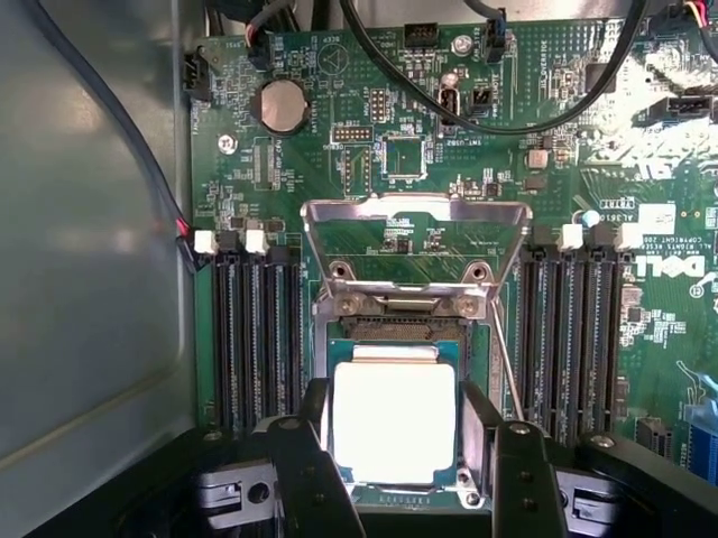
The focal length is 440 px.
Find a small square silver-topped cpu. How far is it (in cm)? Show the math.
Pixel: (395, 424)
Endpoints: (392, 345), (392, 485)
Size in pixels = 485 - 345 = 140 px
Actual size ≈ 4.5 cm
Depth = focal length × actual size / size in pixels = 440 × 4.5 / 140 = 14.1 cm
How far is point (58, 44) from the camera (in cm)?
11.7
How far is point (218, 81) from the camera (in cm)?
18.4
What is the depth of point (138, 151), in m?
0.15
